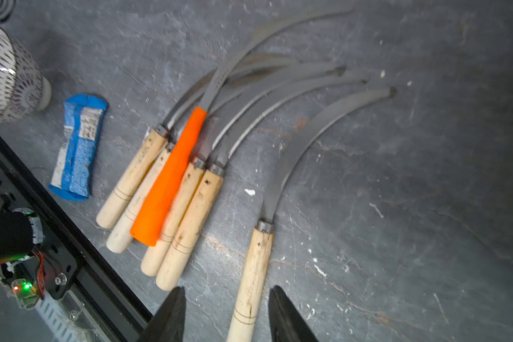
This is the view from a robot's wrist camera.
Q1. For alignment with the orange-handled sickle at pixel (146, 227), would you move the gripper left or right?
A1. left

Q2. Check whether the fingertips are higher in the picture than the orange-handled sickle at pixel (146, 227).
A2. no

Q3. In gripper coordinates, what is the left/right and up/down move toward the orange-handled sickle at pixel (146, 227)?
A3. 8.3 centimetres left / 4.3 centimetres down

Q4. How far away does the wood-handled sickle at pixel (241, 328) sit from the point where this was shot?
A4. approximately 19.5 centimetres

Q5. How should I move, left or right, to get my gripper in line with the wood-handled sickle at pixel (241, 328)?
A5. right

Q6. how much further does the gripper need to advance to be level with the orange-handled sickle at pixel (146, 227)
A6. approximately 10.2 centimetres

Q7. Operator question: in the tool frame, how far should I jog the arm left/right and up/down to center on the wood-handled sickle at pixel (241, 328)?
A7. 1.3 centimetres right / 11.7 centimetres down

